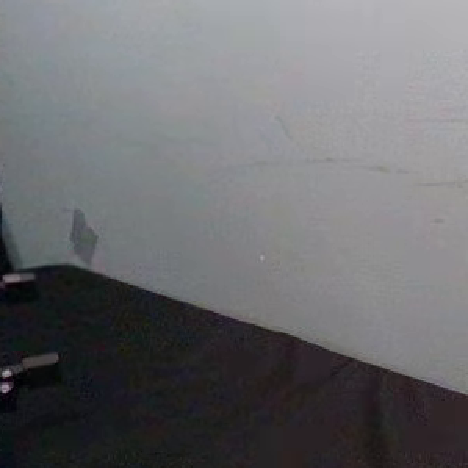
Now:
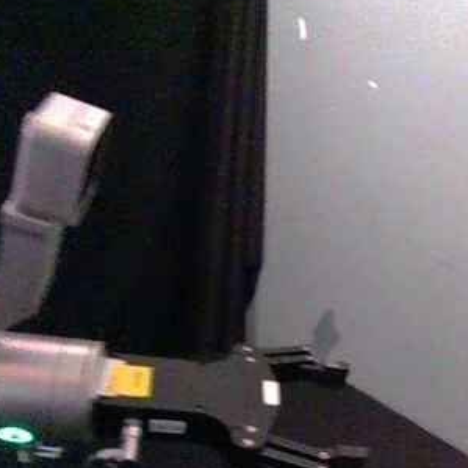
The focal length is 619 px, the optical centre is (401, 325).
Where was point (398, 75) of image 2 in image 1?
out of view
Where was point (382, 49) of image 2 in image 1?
out of view
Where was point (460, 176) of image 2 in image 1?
[145, 37]
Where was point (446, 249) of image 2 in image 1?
[159, 121]
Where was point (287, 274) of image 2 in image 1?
[24, 183]
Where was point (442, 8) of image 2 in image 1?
out of view
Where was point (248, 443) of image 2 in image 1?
out of view
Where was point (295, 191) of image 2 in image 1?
out of view
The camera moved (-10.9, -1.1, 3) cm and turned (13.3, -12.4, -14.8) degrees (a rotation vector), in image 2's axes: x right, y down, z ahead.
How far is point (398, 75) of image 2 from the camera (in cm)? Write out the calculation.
Same point in image 1: out of view, so can't triangulate
Depth ≈ 69.3 cm
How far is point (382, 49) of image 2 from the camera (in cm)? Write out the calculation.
Same point in image 1: out of view, so can't triangulate
Depth ≈ 71.3 cm
